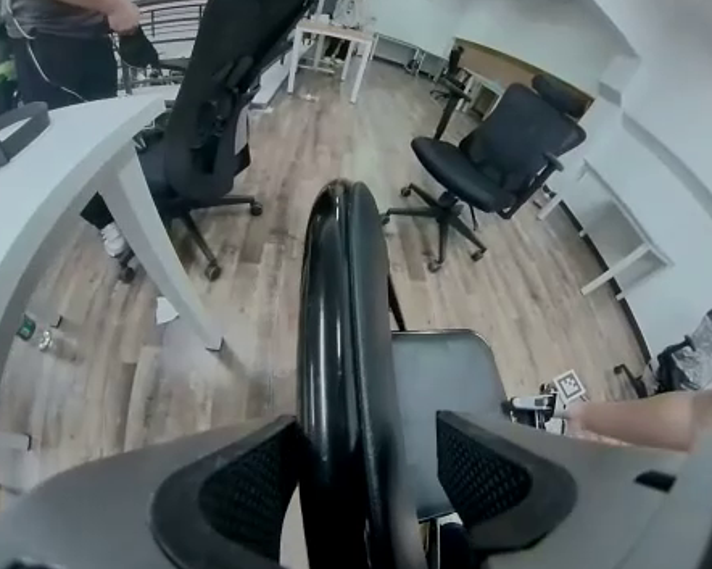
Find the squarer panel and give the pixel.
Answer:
(447, 379)

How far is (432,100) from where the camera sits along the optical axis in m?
3.625

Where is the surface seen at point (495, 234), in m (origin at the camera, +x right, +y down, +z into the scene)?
(1.039, -0.385, 1.655)

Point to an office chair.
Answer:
(223,70)

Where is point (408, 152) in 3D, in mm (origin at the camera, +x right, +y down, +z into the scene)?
(455, -1178, 1998)

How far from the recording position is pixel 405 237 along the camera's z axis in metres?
1.348

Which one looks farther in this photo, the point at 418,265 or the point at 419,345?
the point at 418,265

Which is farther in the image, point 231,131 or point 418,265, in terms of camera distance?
point 418,265

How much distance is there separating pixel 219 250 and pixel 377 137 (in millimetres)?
1738

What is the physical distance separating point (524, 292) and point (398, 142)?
1.677 m

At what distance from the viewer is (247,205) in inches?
46.73

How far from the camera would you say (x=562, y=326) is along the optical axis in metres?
1.323

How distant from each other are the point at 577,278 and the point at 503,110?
5.328 ft

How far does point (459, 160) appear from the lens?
3.674 feet

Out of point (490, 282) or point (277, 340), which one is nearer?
point (277, 340)

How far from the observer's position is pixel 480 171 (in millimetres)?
1224

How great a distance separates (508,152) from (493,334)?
997mm

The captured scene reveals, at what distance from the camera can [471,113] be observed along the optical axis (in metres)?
4.007

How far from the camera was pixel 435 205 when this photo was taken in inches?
53.84
